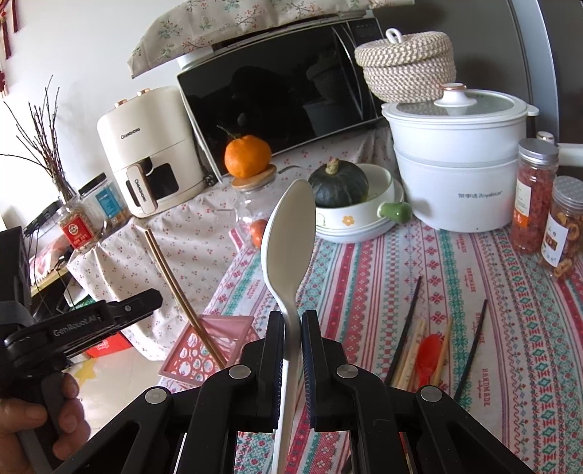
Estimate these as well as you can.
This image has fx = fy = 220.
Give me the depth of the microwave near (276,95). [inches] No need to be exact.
19 in, roughly.
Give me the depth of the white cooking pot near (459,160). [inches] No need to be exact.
11 in, roughly.
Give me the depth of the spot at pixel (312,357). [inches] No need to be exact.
3 in, roughly.
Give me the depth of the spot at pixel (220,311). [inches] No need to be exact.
16 in, roughly.
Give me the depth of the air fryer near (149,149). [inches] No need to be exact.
21 in, roughly.
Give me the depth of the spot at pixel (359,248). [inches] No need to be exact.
16 in, roughly.
